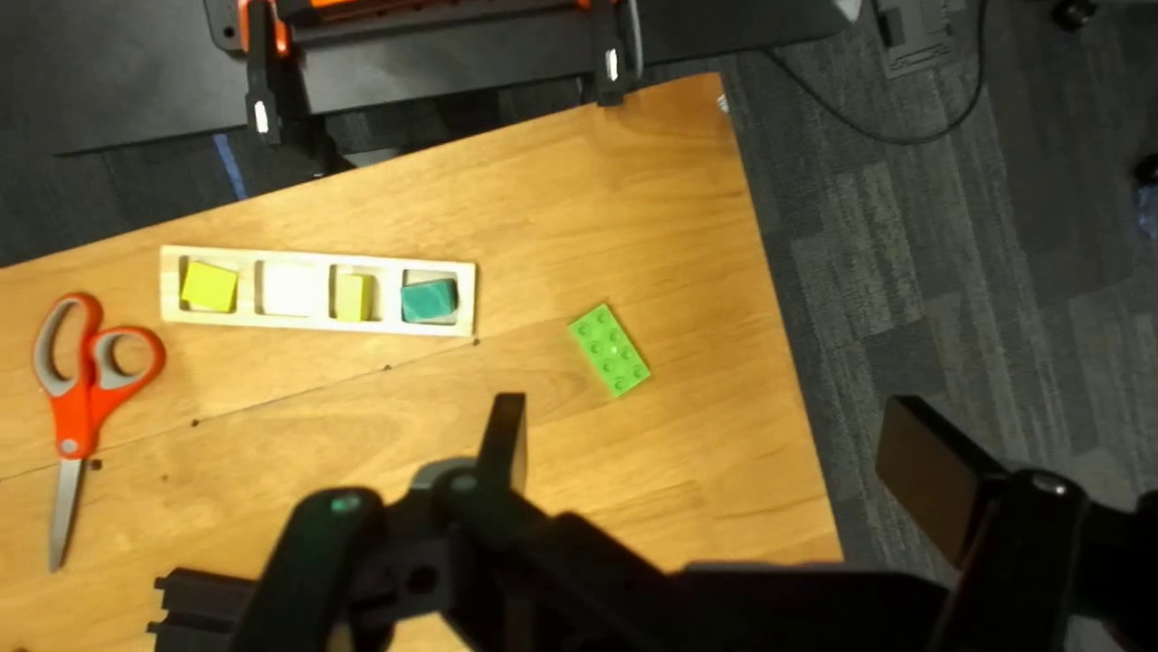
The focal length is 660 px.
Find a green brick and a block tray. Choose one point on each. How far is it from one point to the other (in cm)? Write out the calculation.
Green brick: pixel (611, 350), depth ≈ 48.2 cm
Block tray: pixel (384, 327), depth ≈ 47.5 cm
Gap across the image ≈ 16.3 cm
Depth gap = 48.2 - 47.5 = 0.7 cm
Straight-line distance = sqrt(gap across the image^2 + depth gap^2) = sqrt(16.3^2 + 0.7^2) = 16.3 cm
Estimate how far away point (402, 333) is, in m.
0.476
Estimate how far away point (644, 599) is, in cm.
8.1
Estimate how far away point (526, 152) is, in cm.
47.7
